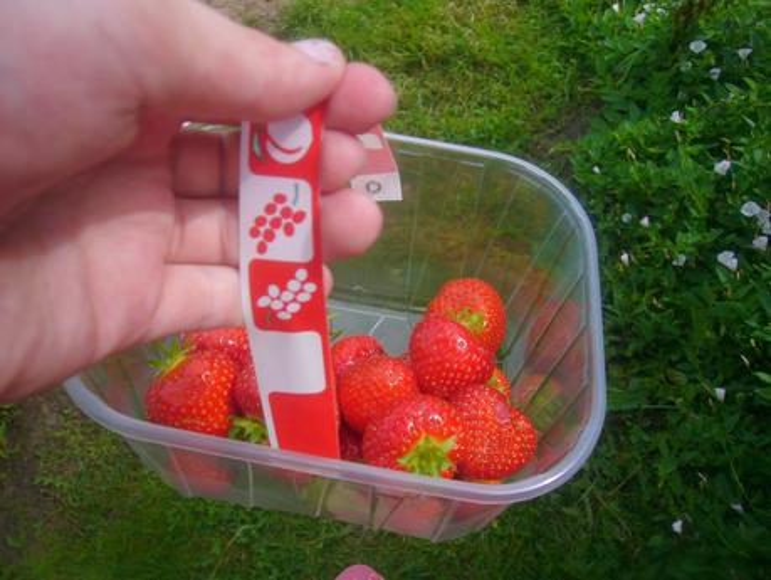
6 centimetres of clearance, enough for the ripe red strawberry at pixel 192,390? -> yes
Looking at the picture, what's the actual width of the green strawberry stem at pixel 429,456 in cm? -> 1.7 centimetres
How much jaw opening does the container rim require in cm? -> 10.9 centimetres
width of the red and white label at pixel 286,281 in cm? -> 2.2 centimetres
